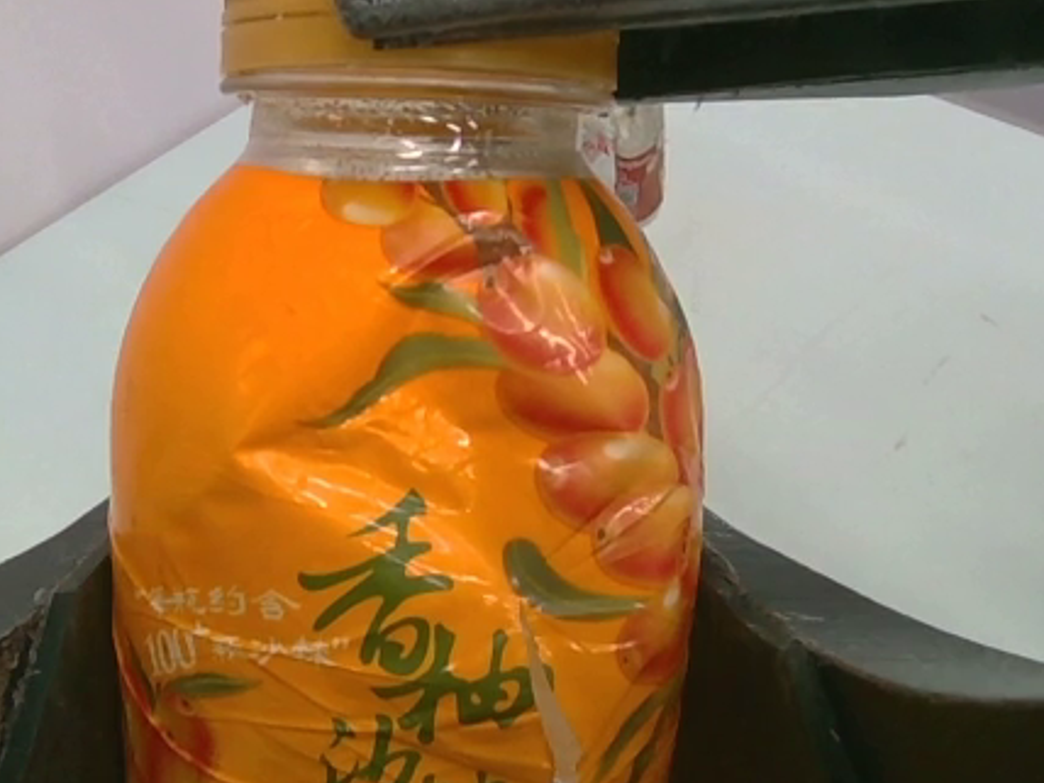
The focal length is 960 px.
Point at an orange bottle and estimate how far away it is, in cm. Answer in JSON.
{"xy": [408, 411], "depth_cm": 8.7}
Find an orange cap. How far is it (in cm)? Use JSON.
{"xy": [284, 25], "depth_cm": 9.3}
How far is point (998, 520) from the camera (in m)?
0.45
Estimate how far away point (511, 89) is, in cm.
9.1
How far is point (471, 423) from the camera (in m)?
0.09
